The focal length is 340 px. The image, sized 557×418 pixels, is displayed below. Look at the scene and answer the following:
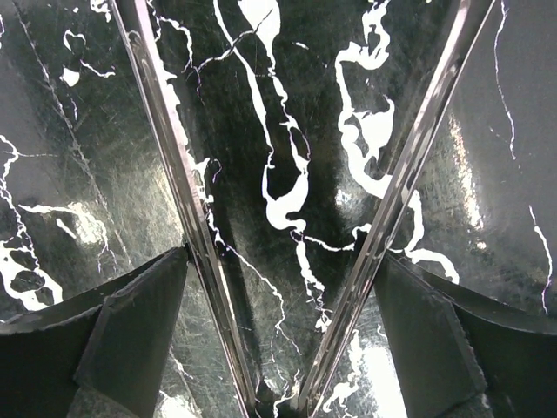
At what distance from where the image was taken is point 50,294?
161 mm

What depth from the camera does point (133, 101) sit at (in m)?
0.14

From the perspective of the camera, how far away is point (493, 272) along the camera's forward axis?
153 millimetres

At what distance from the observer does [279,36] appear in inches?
5.10

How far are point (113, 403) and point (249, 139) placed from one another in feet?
0.33

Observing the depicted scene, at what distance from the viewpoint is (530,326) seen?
0.06 meters

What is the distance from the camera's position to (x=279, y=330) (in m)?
0.16

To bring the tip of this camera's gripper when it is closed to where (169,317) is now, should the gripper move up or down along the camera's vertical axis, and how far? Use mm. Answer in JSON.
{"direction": "down", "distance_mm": 20}

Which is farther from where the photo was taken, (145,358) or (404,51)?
(404,51)

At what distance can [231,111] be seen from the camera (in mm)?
137

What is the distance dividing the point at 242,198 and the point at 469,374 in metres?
0.10

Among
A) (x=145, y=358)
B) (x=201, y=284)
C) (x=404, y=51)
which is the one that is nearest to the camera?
(x=145, y=358)

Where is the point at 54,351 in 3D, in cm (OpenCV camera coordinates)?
(-4.3, 2.6, 6.4)

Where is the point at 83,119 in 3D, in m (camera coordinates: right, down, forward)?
(-0.082, -0.038, 0.140)

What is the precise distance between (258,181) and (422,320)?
0.269ft

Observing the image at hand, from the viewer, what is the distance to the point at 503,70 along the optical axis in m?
0.13

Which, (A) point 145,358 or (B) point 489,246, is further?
(B) point 489,246

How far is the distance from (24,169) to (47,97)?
3.3cm

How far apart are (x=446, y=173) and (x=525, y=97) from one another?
0.134ft

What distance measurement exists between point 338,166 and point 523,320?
0.09 meters

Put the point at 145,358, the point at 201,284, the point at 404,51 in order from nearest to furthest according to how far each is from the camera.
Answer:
the point at 145,358, the point at 404,51, the point at 201,284

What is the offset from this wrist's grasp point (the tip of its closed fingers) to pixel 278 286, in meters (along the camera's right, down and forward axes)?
(0.000, 0.014, 0.008)

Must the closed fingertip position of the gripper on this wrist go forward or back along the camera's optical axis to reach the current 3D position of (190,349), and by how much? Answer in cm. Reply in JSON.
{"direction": "forward", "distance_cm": 1.8}

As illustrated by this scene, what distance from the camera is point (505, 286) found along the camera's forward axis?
6.08 inches

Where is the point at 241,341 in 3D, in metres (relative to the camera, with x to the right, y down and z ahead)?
(-0.020, 0.063, 0.166)

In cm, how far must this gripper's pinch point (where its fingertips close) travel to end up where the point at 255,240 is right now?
1.2
